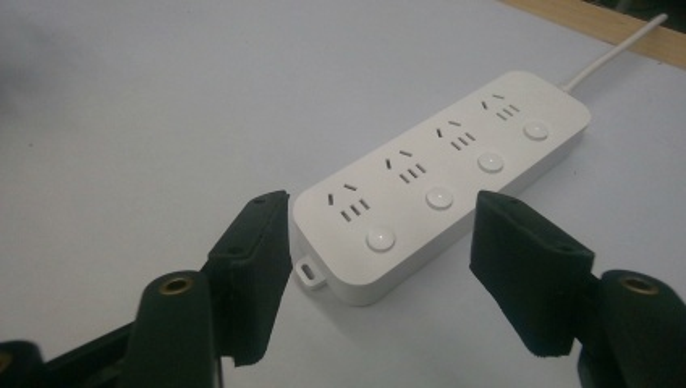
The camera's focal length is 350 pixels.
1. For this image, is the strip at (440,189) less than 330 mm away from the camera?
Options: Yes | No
Yes
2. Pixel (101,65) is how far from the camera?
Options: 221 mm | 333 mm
333 mm
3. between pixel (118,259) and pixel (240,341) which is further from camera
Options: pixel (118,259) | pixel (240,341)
pixel (118,259)
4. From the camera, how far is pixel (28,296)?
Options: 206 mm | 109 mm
206 mm
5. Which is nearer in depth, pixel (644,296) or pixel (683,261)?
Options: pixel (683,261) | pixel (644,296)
pixel (644,296)
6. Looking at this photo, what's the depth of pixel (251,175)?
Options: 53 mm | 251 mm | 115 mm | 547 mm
251 mm
